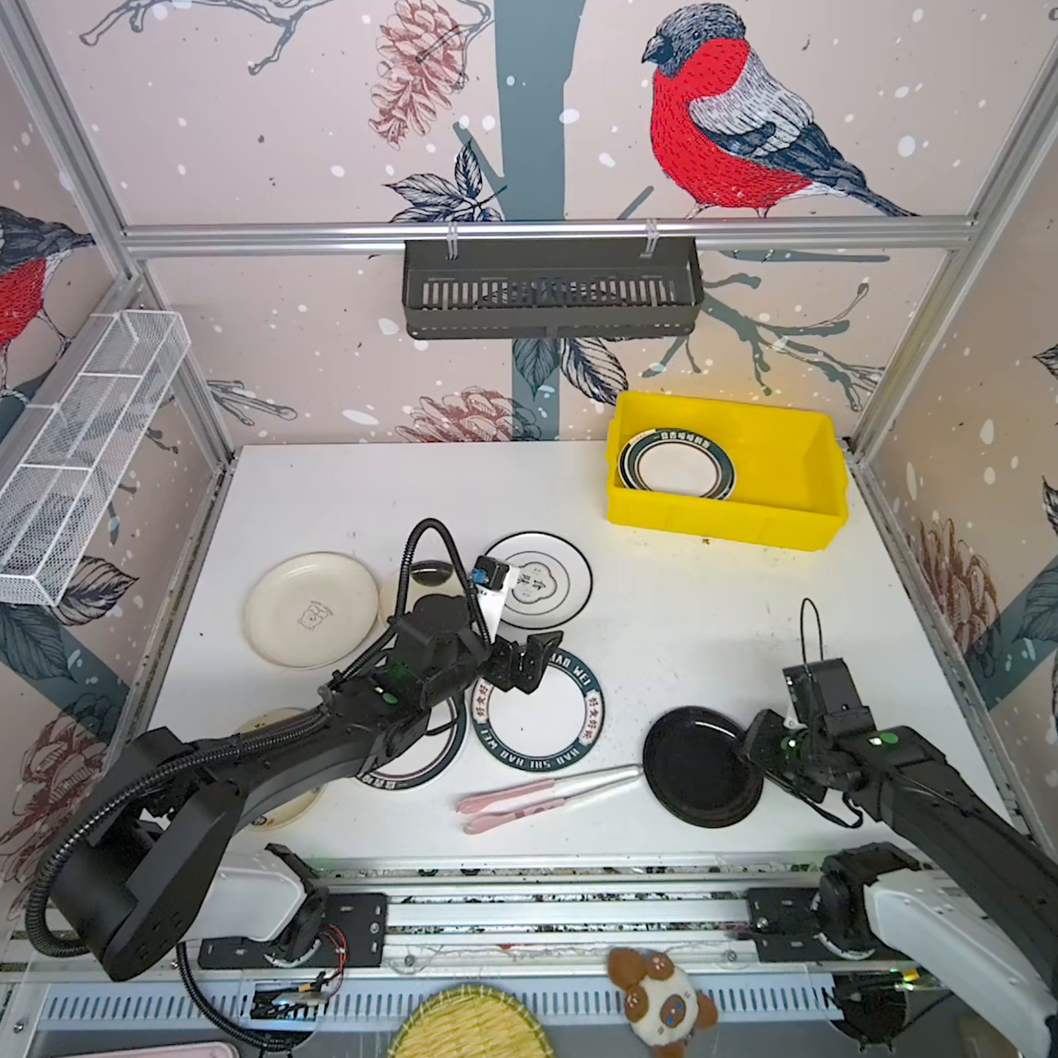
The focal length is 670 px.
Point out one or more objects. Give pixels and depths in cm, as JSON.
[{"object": "white plate green red rim", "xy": [676, 462], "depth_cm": 120.6}, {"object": "yellow plastic bin", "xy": [791, 489], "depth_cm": 117.5}, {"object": "white wire mesh basket", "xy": [60, 462], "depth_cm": 79.0}, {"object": "plate green rim", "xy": [421, 760], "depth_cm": 86.1}, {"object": "cream plate", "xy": [294, 809], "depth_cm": 81.8}, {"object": "aluminium frame top bar", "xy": [445, 236], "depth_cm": 93.6}]
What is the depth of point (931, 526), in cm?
108.0
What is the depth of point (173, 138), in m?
0.886
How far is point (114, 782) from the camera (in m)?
0.451
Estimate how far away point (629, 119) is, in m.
0.885
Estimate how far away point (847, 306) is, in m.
1.087
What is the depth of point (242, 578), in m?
1.061
